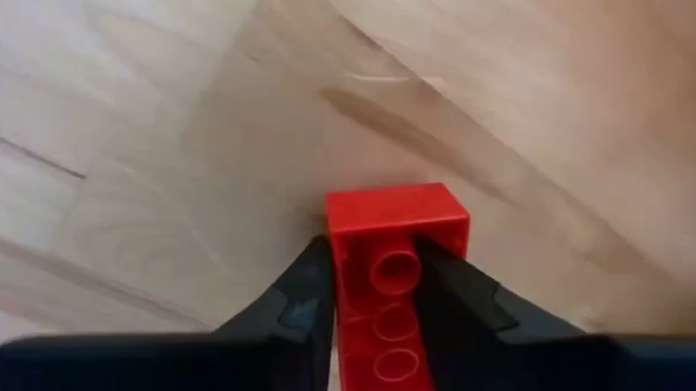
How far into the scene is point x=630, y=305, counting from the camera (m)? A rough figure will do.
0.14 metres
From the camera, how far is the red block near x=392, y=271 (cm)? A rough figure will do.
9 centimetres
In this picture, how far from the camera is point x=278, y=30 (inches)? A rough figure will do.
3 inches
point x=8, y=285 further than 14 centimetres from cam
no
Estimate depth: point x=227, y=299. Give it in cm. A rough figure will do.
11 centimetres
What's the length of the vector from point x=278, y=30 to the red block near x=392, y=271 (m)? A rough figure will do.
0.06 metres
